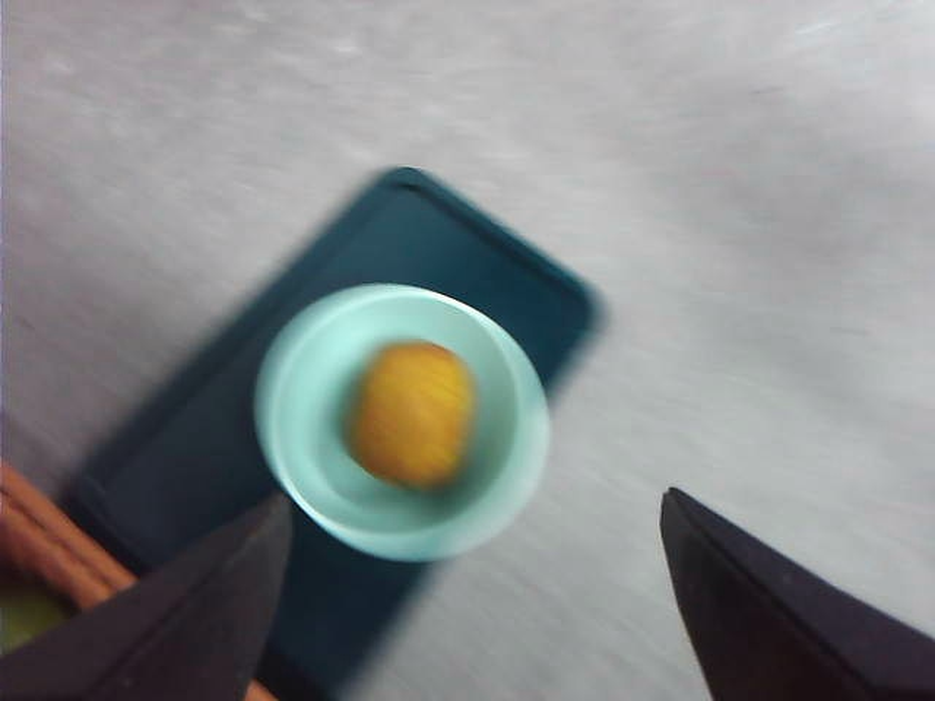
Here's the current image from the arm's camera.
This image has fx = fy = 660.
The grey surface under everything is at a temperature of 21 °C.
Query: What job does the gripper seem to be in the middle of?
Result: It seems to be picking up or placing a rounded yellow-orange item in a bowl on a tray.
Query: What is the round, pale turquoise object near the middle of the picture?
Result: It is a bowl.
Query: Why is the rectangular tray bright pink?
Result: The tray isn't pink; it is a dark blue-green colour.
Query: Let me know if the spot near x=329, y=424 or the small rounded yellow-orange fruit near x=411, y=414 is nearer to the fingertips.
Result: The small rounded yellow-orange fruit
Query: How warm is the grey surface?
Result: 21 °C
